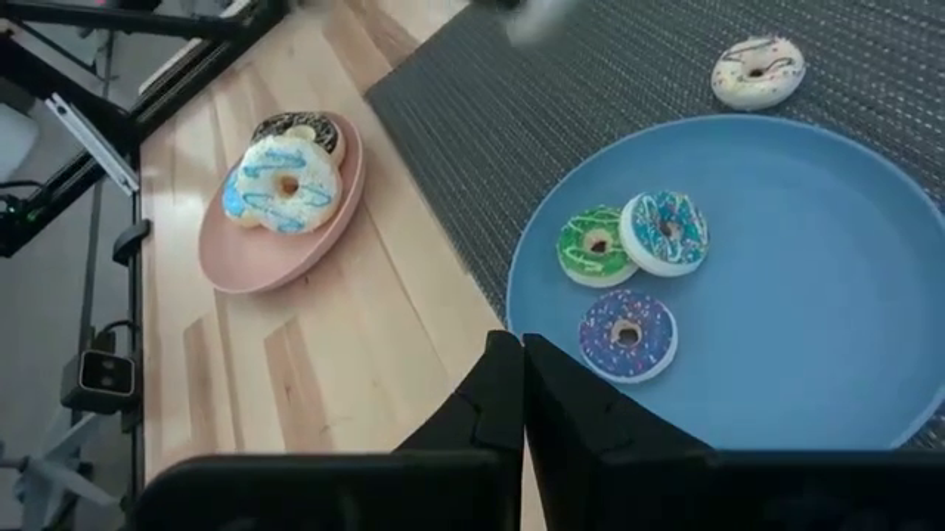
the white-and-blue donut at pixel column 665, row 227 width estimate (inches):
2
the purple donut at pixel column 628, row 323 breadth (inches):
2
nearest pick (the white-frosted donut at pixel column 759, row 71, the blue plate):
blue plate
